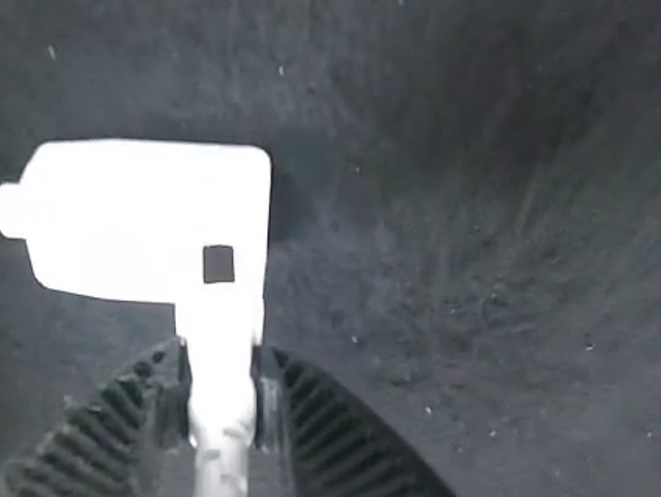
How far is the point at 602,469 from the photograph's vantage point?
225mm

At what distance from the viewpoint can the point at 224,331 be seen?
0.129 m

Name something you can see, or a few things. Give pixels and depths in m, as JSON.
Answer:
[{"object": "narrow white plug", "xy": [224, 352], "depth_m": 0.127}, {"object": "white socket block", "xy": [137, 220], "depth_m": 0.132}]

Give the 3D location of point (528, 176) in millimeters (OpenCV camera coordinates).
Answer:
(41, -15, 153)

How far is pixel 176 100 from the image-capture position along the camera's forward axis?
0.136m

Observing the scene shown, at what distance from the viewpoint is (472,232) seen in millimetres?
162

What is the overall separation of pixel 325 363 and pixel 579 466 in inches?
3.59

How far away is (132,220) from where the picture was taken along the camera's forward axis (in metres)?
0.132

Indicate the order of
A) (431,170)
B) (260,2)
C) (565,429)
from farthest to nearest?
1. (565,429)
2. (431,170)
3. (260,2)

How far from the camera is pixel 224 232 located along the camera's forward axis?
0.130 meters

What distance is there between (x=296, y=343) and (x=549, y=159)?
7.6 centimetres

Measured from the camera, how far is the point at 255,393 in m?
0.127

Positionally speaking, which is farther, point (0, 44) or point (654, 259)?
point (654, 259)

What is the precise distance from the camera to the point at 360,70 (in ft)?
0.442

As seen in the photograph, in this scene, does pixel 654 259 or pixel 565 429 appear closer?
pixel 654 259

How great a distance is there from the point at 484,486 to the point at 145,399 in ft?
0.501

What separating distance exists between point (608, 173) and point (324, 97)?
62mm

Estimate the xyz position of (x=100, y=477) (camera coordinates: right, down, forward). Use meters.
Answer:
(-0.031, 0.031, 0.091)
